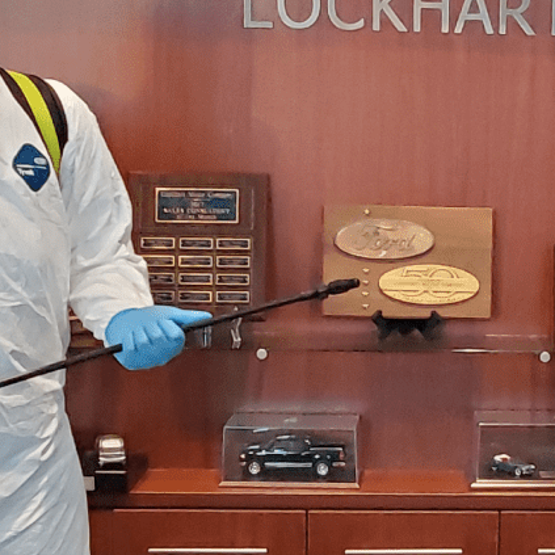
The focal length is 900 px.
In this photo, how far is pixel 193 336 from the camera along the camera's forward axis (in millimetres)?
2082

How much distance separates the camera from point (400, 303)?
2122 millimetres

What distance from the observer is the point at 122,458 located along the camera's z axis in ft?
6.60

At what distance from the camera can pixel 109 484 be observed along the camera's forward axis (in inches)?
78.6

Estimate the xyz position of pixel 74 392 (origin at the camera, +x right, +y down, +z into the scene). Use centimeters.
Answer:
(-49, 28, 223)

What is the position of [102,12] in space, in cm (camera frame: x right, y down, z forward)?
(-41, -62, 212)

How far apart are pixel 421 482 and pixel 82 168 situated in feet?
3.64

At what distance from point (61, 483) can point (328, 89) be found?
114 cm

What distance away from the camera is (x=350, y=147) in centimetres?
215

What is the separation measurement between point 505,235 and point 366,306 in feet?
1.26

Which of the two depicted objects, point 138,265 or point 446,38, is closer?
point 138,265

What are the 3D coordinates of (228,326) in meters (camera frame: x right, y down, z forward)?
(-0.11, 0.11, 2.07)

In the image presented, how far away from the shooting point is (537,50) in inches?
82.8

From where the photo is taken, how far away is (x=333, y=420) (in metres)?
2.13

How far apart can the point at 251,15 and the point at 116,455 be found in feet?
3.47

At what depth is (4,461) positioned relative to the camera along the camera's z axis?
137 cm

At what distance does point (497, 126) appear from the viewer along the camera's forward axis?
83.6 inches

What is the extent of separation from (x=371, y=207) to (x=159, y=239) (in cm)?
50

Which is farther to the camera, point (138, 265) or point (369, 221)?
point (369, 221)

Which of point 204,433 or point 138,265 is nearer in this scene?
point 138,265

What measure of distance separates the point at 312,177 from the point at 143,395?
68cm
